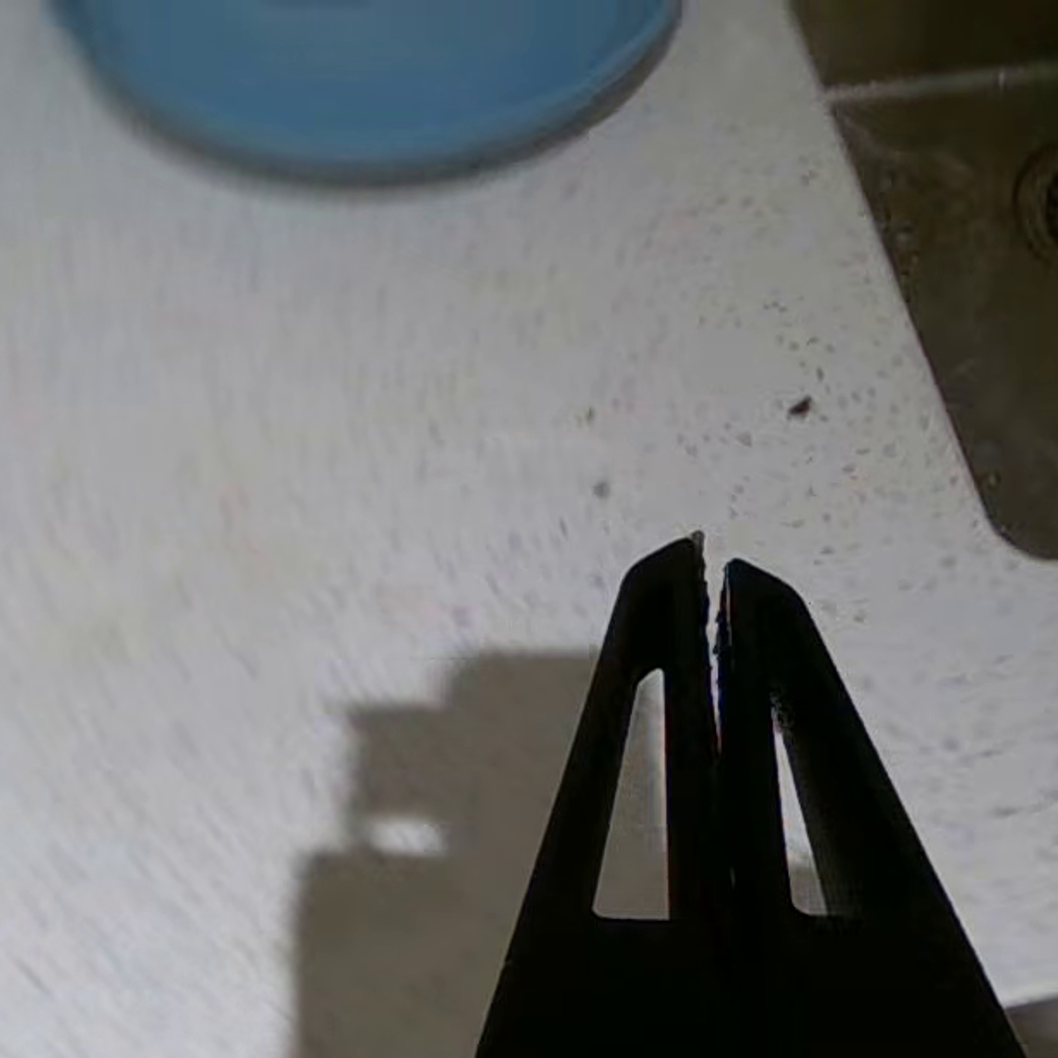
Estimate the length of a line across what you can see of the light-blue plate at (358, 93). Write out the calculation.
Actual size: about 14.6 cm
Edges: (109, 93), (627, 93)
Apparent size = 627 - 109 = 518 px
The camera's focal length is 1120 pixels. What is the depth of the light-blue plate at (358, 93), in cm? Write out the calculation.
Depth = focal length * actual size / apparent size = 1120 * 14.6 / 518 = 31.6 cm
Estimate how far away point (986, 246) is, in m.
0.320
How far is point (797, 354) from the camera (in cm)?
29.3
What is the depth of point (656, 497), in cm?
27.3
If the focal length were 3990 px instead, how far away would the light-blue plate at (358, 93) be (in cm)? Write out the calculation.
Depth = focal length * actual size / apparent size = 3990 * 14.6 / 518 = 112.5 cm
